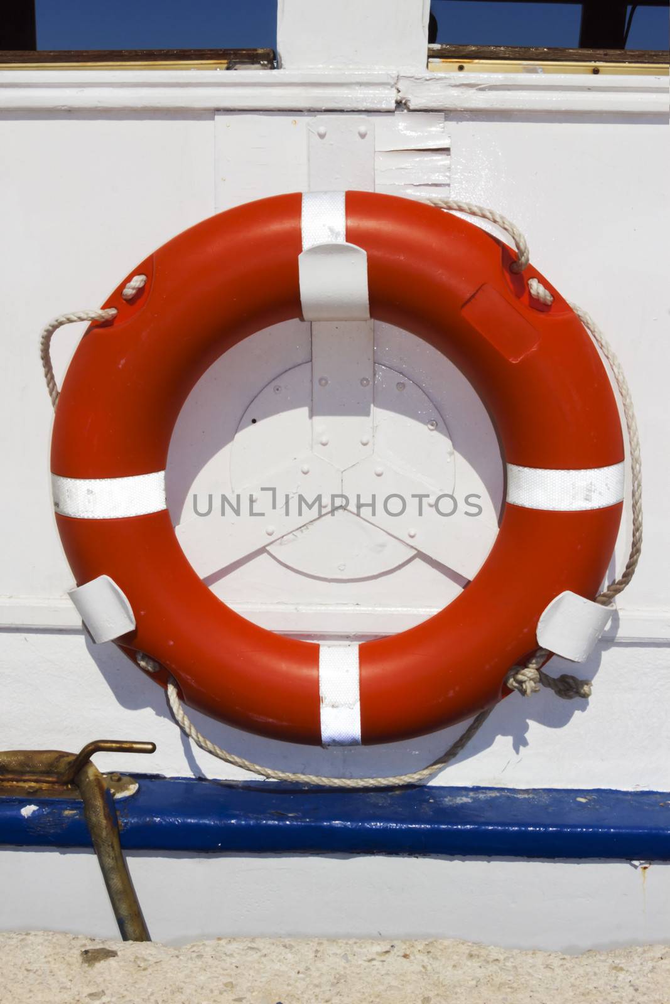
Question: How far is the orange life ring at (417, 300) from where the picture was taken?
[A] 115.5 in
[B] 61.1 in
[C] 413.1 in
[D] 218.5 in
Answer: B

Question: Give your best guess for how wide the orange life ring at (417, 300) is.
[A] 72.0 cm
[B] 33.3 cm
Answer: A

